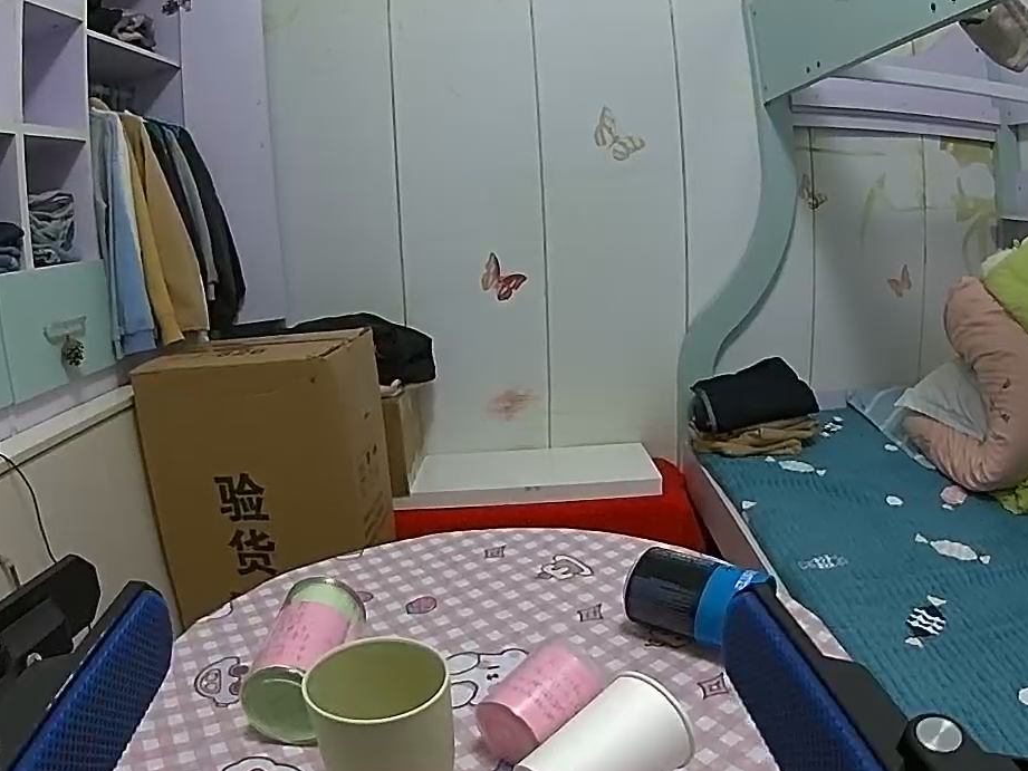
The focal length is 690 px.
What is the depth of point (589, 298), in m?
1.872
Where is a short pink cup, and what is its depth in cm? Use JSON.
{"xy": [553, 684], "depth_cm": 39.7}
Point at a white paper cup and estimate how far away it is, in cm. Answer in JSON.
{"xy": [626, 740], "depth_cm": 33.5}
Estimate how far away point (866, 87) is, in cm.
156.6
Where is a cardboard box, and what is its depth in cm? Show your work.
Position in the image: (403, 407)
Opposite edges: (404, 386), (404, 495)
Size in pixels = 495 - 386 = 109 px
Real size ≈ 27.6 cm
Depth = focal length * real size / size in pixels = 690 * 27.6 / 109 = 174.7 cm
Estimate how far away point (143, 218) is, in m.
1.406
